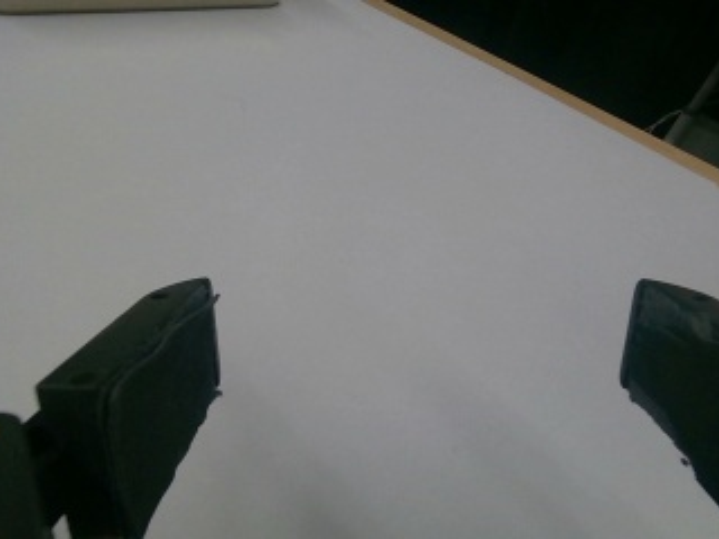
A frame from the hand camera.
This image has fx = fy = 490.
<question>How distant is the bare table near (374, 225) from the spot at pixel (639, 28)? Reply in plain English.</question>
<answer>The spot at pixel (639, 28) and the bare table near (374, 225) sit about 184.1 centimeters from each other.</answer>
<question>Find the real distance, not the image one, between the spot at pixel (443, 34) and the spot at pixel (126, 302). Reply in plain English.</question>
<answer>Measured point to point, the spot at pixel (443, 34) and the spot at pixel (126, 302) are 51.4 centimeters apart.</answer>
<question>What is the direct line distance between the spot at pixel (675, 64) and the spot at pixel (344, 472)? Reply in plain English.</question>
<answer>As the crow flies, the spot at pixel (675, 64) to the spot at pixel (344, 472) is 186.5 centimeters.</answer>
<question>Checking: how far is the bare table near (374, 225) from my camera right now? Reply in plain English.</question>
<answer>The z-distance from the camera to the bare table near (374, 225) is 24.0 centimeters.</answer>
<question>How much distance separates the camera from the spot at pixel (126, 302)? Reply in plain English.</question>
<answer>From the lens, the spot at pixel (126, 302) is about 17.8 centimeters away.</answer>
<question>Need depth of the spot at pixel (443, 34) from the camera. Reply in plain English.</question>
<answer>The spot at pixel (443, 34) appears at a camera distance of 56.5 centimeters.</answer>
